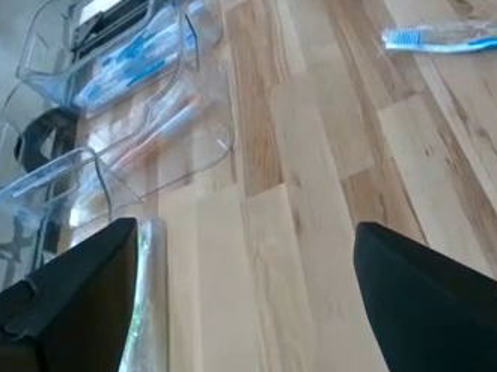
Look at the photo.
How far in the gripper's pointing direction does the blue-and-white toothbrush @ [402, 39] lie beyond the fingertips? 33.7 centimeters
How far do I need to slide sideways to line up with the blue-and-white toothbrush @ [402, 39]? right 15.8 centimeters
